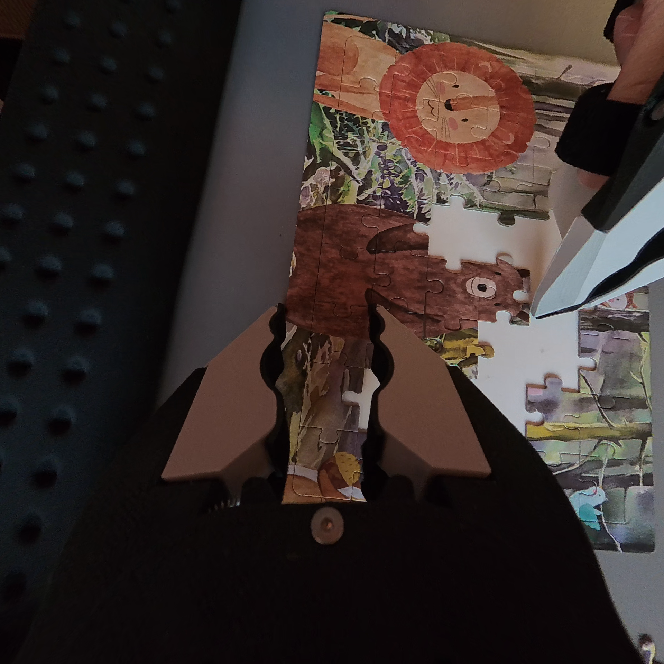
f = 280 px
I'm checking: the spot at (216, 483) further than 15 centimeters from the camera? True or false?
false
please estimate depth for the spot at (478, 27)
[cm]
about 18.3 centimeters
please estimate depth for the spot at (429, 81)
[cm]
about 17.6 centimeters
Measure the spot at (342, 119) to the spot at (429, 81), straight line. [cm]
about 6.3 centimeters
